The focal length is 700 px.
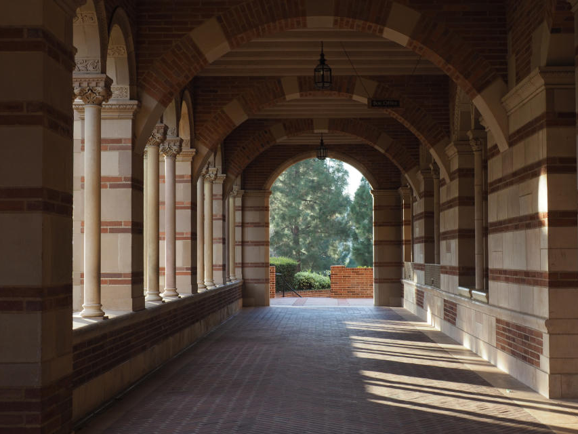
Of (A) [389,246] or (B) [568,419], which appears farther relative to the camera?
(A) [389,246]

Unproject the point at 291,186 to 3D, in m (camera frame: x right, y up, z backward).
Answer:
(0.16, 1.75, -40.72)

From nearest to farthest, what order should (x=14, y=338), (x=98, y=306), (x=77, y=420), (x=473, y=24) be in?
1. (x=14, y=338)
2. (x=77, y=420)
3. (x=98, y=306)
4. (x=473, y=24)

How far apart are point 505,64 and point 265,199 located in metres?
12.5

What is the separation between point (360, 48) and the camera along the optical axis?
1130 cm

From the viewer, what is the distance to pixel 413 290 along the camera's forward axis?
17.4 meters

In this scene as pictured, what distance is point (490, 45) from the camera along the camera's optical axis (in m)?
8.77

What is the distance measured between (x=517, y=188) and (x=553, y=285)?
1444mm

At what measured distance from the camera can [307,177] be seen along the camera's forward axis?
41.1m

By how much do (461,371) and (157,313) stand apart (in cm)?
400

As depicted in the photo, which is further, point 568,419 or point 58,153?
point 568,419

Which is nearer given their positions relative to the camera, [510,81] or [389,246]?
[510,81]

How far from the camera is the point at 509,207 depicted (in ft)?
27.2

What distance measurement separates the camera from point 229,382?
7932mm

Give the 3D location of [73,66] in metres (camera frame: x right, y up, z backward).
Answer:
(-1.60, 1.12, -5.24)

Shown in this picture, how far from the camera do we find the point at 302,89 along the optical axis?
44.2 ft

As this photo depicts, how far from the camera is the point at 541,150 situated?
23.7ft

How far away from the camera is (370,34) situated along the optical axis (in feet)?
35.2

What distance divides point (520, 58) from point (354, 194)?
3288 centimetres

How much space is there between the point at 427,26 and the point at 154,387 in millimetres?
5467

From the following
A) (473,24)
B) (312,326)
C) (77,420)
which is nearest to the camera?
(77,420)

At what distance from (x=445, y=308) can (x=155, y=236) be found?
5.66 metres

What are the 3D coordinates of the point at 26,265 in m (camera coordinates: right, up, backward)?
(-1.70, -0.31, -4.58)
